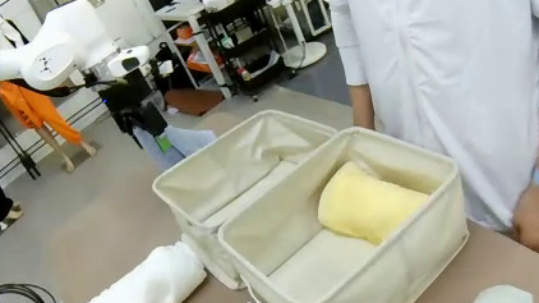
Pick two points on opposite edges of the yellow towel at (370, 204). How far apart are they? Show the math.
Real size ≈ 9.1 cm
Edges: (357, 236), (381, 180)
Size in pixels = sqrt((381 - 357)^2 + (236 - 180)^2) = 61 px
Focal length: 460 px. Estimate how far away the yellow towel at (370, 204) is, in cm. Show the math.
Distance = focal length * real size / size in pixels = 460 * 9.1 / 61 = 68.6 cm
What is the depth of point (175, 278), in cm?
72.2
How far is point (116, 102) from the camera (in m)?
0.82
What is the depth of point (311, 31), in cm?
350.1
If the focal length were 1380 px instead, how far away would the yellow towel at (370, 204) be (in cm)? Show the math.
Distance = focal length * real size / size in pixels = 1380 * 9.1 / 61 = 205.9 cm
